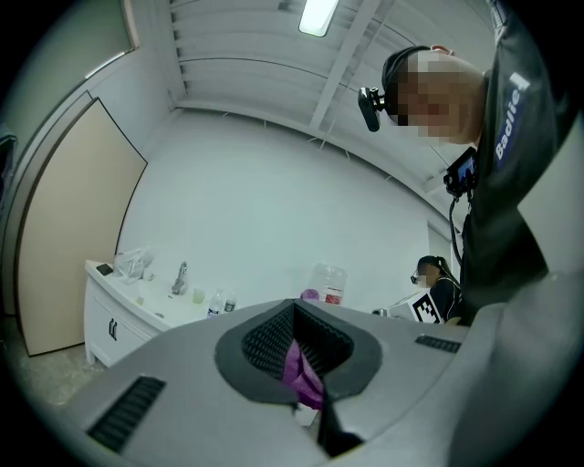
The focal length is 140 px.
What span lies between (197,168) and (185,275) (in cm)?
108.4

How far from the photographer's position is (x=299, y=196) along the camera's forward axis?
1.347 m

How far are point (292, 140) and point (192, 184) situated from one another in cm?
127.1

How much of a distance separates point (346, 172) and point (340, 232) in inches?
31.19

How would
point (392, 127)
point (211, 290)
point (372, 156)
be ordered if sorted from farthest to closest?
point (372, 156), point (392, 127), point (211, 290)

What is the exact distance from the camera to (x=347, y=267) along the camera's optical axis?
1.236 meters

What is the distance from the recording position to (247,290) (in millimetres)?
1021

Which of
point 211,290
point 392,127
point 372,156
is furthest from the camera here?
point 372,156

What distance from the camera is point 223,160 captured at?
1.298 metres

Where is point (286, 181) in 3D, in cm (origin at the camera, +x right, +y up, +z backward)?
(-6.6, 54.5, -136.6)

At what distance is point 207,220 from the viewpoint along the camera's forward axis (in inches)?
43.79

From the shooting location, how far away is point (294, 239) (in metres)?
1.217

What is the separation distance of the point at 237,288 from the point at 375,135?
222.6cm

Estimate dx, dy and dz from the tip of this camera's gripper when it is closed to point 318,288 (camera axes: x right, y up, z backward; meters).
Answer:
(0.177, -0.346, -0.839)

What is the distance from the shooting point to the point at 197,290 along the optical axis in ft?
2.845

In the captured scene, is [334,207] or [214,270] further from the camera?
[334,207]

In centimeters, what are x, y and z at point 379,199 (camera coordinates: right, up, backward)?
(110.2, 44.0, -155.7)

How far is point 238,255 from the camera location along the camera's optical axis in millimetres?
1085

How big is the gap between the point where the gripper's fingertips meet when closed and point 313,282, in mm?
970

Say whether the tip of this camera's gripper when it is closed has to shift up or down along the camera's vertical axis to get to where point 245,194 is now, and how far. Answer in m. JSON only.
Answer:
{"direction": "up", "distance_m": 0.426}

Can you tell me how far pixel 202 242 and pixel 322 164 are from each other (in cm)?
151.3

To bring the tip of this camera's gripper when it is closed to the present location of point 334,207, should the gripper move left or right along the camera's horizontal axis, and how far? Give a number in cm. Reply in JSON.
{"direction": "right", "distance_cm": 43.0}

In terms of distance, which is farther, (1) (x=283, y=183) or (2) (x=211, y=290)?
(1) (x=283, y=183)

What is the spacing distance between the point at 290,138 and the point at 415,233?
2150 millimetres

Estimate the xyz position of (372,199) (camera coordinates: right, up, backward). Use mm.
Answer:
(989, 426, -1532)

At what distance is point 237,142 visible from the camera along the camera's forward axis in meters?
1.394

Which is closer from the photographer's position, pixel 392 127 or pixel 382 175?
pixel 392 127
